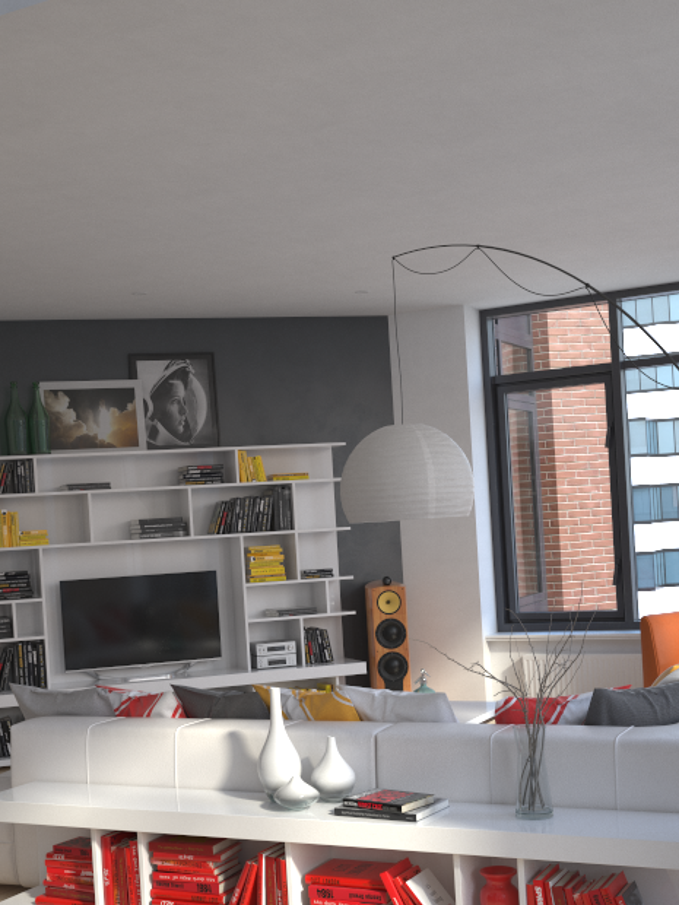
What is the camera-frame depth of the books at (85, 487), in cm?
881.5
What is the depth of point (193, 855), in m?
4.630
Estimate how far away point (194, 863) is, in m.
4.646
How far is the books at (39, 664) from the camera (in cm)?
873.6
